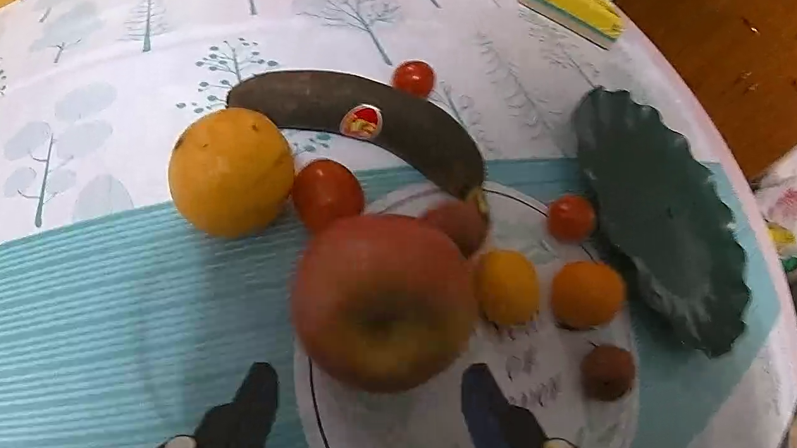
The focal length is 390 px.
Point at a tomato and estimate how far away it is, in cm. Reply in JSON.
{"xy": [326, 189], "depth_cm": 16.0}
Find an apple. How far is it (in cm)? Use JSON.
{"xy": [383, 300], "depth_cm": 11.7}
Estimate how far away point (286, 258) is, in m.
0.17
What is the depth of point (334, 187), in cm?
16.2
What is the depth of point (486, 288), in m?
0.17
